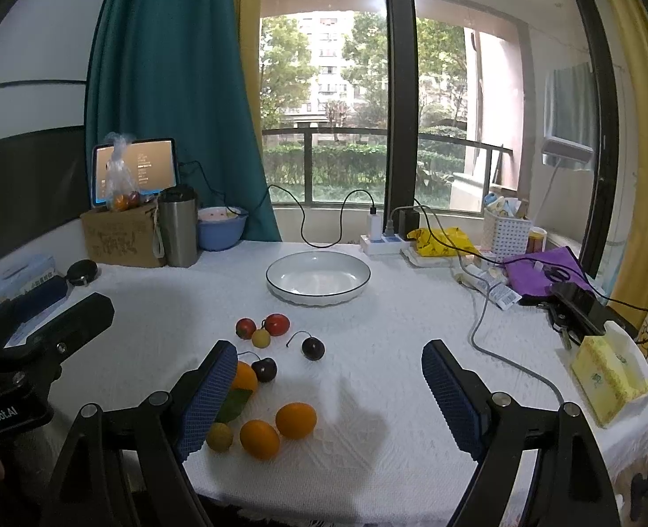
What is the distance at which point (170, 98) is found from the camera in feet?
1.83

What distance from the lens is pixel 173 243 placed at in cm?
50.4

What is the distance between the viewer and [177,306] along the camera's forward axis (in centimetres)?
40.2

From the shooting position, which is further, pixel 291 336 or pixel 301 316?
pixel 301 316

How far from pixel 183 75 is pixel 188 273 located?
537 millimetres

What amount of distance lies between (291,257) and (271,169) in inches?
68.04

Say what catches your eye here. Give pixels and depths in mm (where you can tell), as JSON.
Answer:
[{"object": "power strip", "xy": [384, 244], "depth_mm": 611}, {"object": "white plate", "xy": [319, 294]}]

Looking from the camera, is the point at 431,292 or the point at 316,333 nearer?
the point at 316,333

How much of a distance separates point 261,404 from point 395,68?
739mm

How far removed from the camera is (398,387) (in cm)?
26.5

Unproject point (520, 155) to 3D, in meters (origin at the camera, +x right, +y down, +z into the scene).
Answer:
(1.492, -0.830, 1.563)

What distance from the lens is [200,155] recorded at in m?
0.67

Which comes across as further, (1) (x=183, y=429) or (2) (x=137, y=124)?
(2) (x=137, y=124)

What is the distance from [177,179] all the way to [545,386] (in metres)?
0.85

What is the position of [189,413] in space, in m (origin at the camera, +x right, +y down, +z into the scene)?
(-0.041, 0.045, 0.066)

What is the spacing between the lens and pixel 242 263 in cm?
56.3

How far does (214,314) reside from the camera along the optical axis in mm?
389

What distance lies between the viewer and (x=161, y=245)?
0.50 metres
